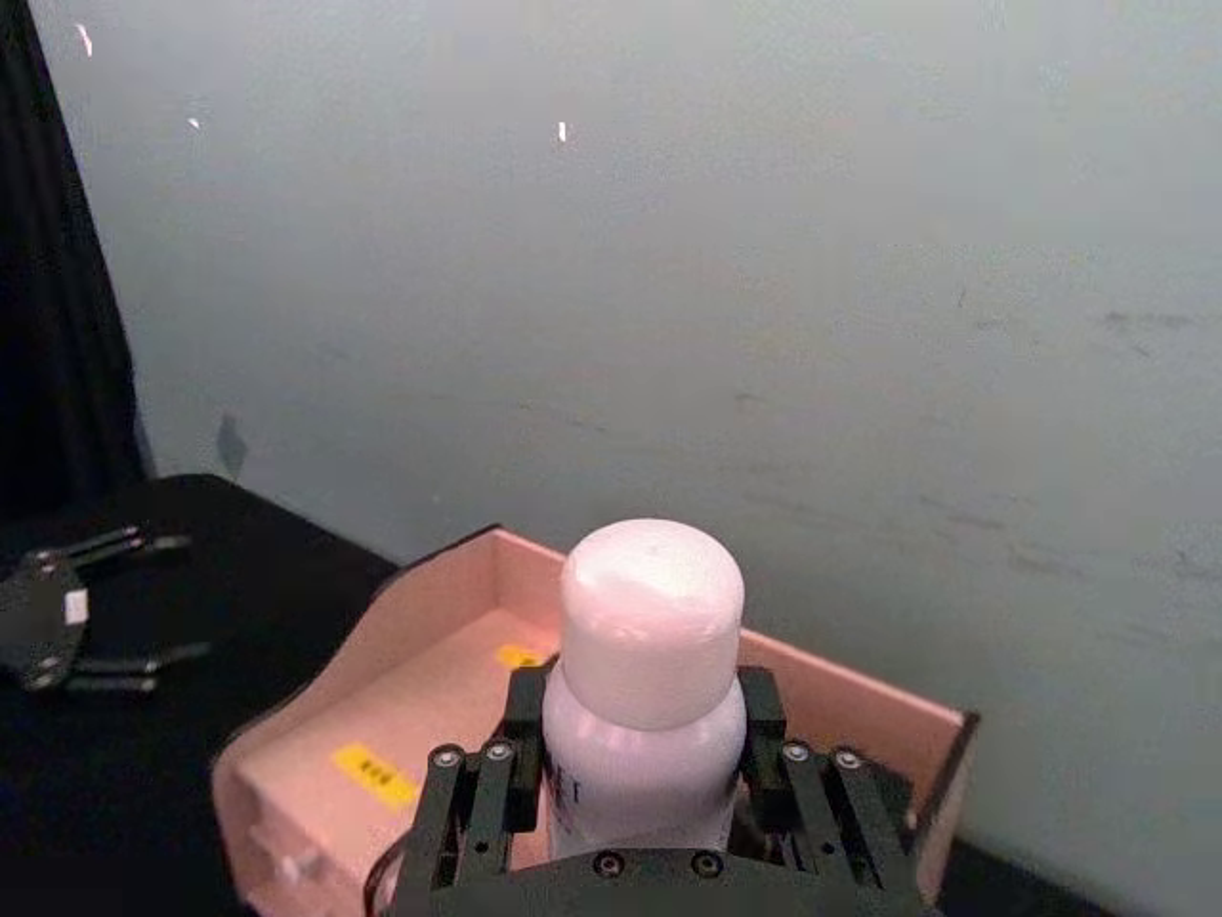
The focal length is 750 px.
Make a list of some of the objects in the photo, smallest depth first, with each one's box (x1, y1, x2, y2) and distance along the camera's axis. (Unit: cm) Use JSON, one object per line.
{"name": "pink storage box", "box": [212, 527, 978, 917], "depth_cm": 33.3}
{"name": "black curtain", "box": [0, 0, 143, 522], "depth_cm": 86.9}

